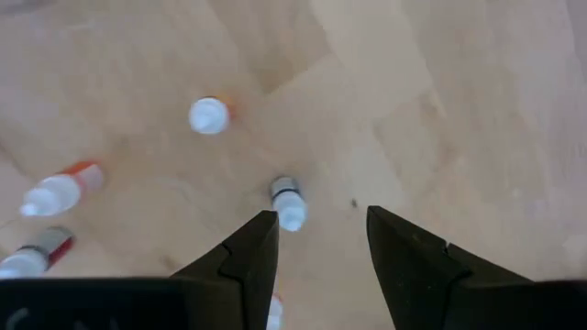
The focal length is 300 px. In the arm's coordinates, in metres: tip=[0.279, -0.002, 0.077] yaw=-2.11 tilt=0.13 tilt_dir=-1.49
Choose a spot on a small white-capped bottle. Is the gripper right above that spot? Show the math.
Small white-capped bottle: at (41, 252)
Going straight down, the gripper lands at: (296, 156)
Error right in the image ~ -0.145 m
Error up in the image ~ -0.042 m
Image right, in the arm's axes = (cos(yaw), sin(yaw)) = (cos(-2.11), sin(-2.11)) = (-0.513, -0.858)
Image up, in the arm's axes = (-sin(yaw), cos(yaw)) = (0.858, -0.513)
Move = error right * image right + error up * image up = -0.145 * (-0.513, -0.858) + (-0.042) * (0.858, -0.513) = (0.038, 0.146) m
Goal = tip + move = (0.279, -0.002) + (0.038, 0.146) = (0.317, 0.144) m
Length of the move = sqrt(0.038**2 + 0.146**2) = 0.151 m
Lined up (within 0.02 m)? 0.151 >= 0.02, so no
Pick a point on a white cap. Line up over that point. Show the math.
White cap: at (208, 111)
Going straight down, the gripper lands at: (296, 156)
Error right in the image ~ -0.045 m
Error up in the image ~ 0.035 m
Image right, in the arm's axes = (cos(yaw), sin(yaw)) = (cos(-2.11), sin(-2.11)) = (-0.513, -0.858)
Image up, in the arm's axes = (-sin(yaw), cos(yaw)) = (0.858, -0.513)
Move = error right * image right + error up * image up = -0.045 * (-0.513, -0.858) + 0.035 * (0.858, -0.513) = (0.053, 0.021) m
Goal = tip + move = (0.279, -0.002) + (0.053, 0.021) = (0.332, 0.019) m
Length of the move = sqrt(0.053**2 + 0.021**2) = 0.057 m
Already lined up (within 0.02 m)? 0.057 >= 0.02, so no
